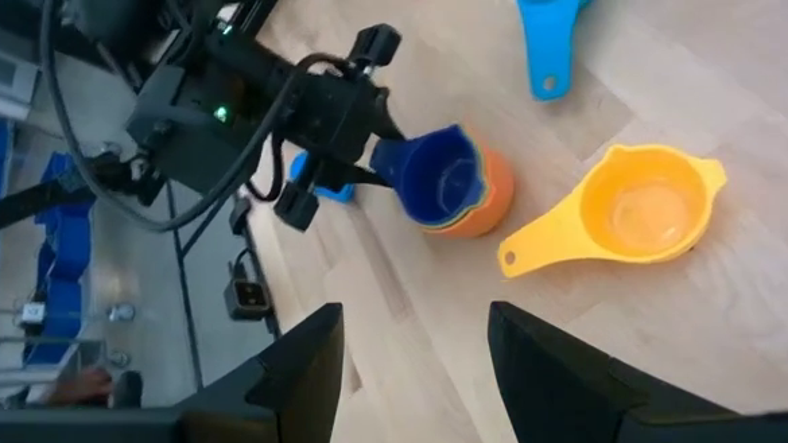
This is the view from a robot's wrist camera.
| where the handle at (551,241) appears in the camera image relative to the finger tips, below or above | Above |
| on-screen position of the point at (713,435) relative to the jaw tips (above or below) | Below |
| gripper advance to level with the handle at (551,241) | 17.5 centimeters |
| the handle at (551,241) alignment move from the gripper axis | Right by 10.8 centimeters, down by 4.4 centimeters |
